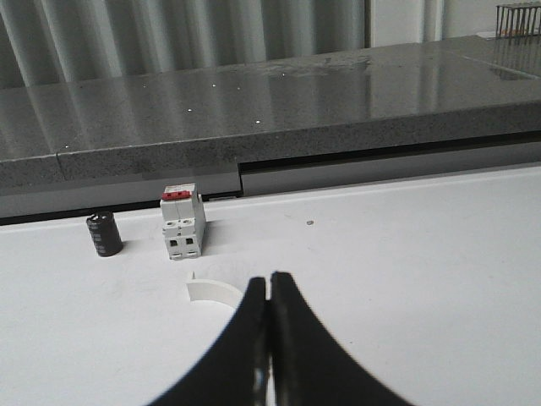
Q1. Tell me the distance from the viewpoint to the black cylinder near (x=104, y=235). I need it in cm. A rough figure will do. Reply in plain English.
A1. The black cylinder near (x=104, y=235) sits 48 cm from the camera.

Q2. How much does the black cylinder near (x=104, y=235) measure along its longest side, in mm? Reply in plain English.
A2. The span of the black cylinder near (x=104, y=235) along its longest direction is 54 mm.

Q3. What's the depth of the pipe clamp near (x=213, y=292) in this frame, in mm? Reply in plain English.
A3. In camera coordinates, the pipe clamp near (x=213, y=292) has a depth of 397 mm.

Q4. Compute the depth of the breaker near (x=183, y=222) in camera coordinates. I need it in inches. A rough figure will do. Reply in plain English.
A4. The camera is separated from the breaker near (x=183, y=222) by 18 in.

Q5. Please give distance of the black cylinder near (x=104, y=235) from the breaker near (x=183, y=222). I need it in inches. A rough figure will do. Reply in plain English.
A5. Measured in 3D, the distance from the black cylinder near (x=104, y=235) to the breaker near (x=183, y=222) is 4 in.

